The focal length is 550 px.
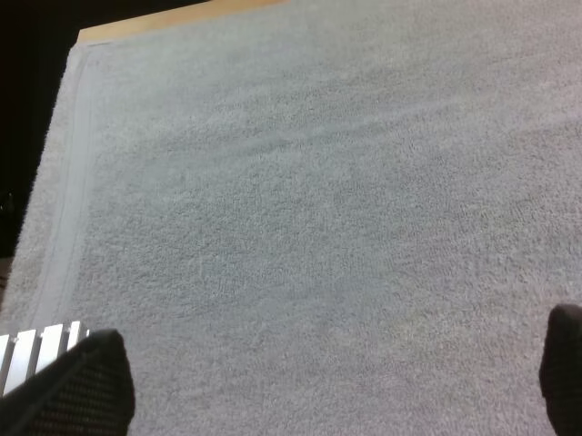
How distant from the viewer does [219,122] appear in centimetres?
51.0

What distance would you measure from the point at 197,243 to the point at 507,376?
233 millimetres

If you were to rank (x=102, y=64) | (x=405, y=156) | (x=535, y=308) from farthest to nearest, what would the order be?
(x=102, y=64), (x=405, y=156), (x=535, y=308)

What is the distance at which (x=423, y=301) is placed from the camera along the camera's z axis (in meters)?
0.350

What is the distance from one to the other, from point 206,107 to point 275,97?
6.8 cm

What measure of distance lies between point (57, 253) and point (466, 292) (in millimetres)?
312

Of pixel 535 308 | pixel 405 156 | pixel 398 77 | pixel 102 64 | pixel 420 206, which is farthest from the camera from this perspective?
pixel 102 64

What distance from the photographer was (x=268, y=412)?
0.324 metres

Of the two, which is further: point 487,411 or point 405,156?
point 405,156

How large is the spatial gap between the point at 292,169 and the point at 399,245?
0.389 feet

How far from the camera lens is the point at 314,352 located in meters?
0.343

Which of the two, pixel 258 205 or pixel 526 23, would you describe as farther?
pixel 526 23

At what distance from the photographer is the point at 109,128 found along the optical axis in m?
0.538

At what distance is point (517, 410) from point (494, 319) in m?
0.056

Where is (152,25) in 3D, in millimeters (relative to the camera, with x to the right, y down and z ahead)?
(-176, -236, 652)

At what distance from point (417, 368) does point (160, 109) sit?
359 mm

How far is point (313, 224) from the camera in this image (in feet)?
1.341

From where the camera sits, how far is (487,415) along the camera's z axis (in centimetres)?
29.9

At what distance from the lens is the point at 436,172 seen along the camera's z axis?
0.419m

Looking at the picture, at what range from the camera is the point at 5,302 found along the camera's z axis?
0.421m

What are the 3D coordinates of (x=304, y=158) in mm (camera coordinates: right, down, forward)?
(1, -57, 457)

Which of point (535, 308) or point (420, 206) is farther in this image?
point (420, 206)

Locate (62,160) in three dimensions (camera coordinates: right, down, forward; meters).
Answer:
(-0.224, -0.063, 0.520)
